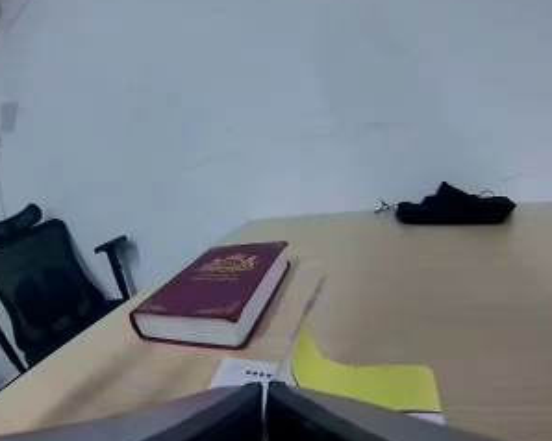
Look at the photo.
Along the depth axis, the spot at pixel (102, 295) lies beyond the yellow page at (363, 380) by 1.070 metres.
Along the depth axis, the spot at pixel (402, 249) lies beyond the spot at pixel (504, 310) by 0.211 metres.
